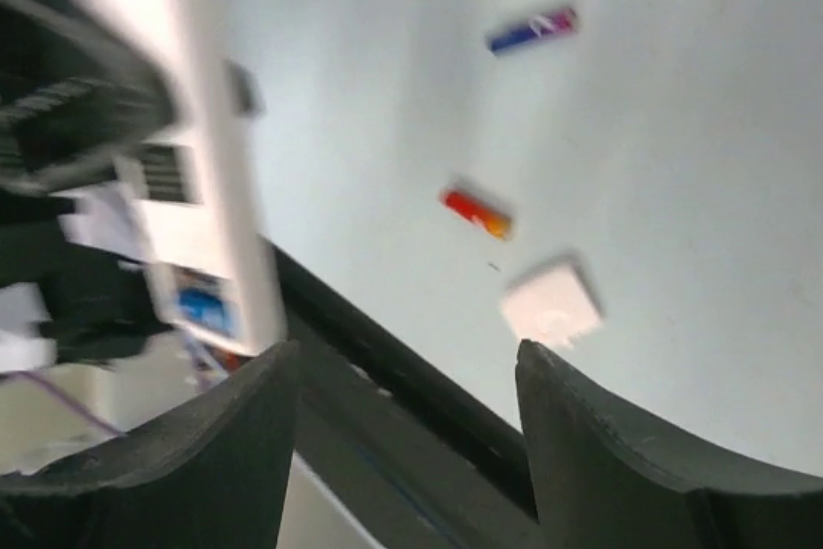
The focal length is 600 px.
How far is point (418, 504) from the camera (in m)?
0.399
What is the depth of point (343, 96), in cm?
38.1
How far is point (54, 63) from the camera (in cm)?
18.4
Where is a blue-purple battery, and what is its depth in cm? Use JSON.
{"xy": [532, 31], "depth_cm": 27.0}
